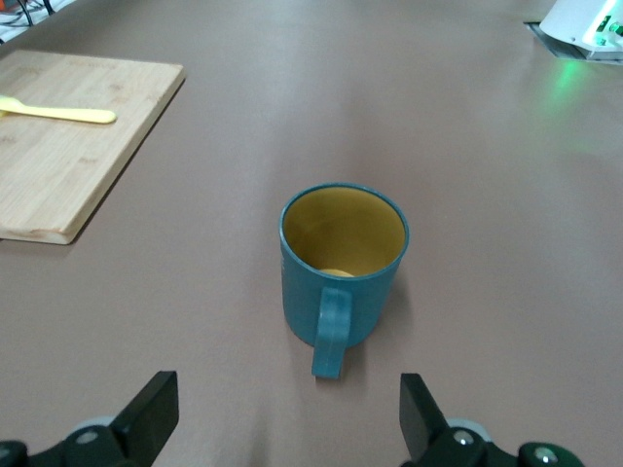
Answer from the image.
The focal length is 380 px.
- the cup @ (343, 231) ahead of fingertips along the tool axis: 125 millimeters
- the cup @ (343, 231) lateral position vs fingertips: Right: 32 millimeters
